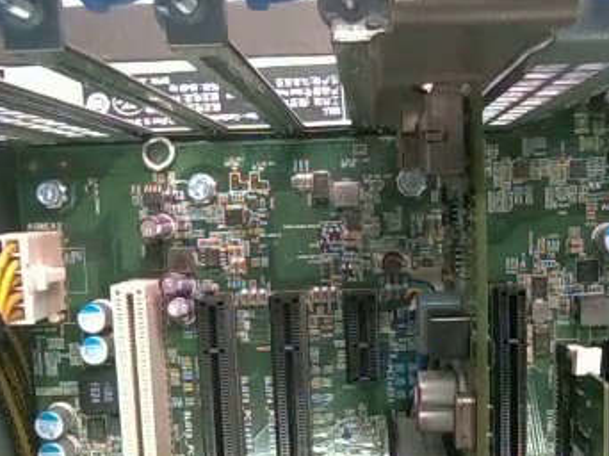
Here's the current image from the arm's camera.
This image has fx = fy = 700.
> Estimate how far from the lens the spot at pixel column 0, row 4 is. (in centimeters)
9cm
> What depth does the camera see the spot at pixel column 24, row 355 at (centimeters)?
20cm
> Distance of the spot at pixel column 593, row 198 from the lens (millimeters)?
190mm
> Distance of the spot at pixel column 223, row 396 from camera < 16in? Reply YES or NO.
YES
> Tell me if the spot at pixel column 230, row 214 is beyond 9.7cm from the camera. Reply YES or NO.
YES
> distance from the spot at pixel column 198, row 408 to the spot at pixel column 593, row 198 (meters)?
0.13m
